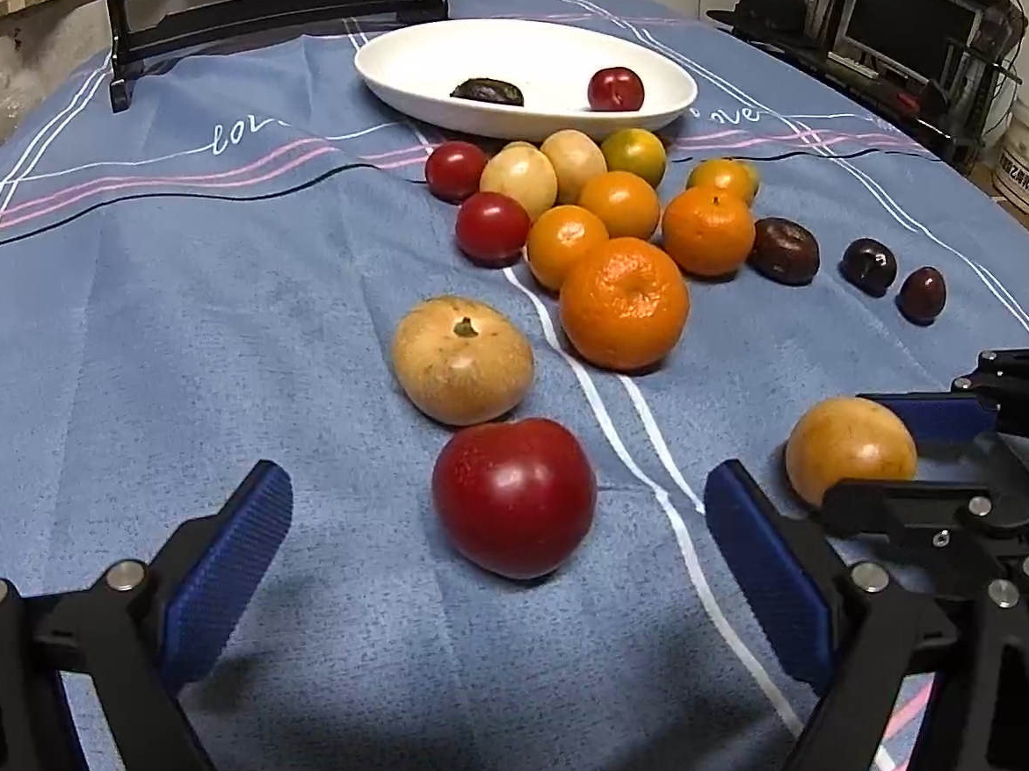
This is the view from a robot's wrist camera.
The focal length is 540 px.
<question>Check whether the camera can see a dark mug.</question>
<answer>Nope</answer>
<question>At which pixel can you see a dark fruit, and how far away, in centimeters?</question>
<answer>x=489, y=92, 31.5 cm</answer>
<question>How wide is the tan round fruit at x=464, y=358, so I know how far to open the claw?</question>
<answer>4.5 cm</answer>
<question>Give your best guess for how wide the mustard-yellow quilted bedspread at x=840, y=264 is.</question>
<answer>Mustard-yellow quilted bedspread not found</answer>
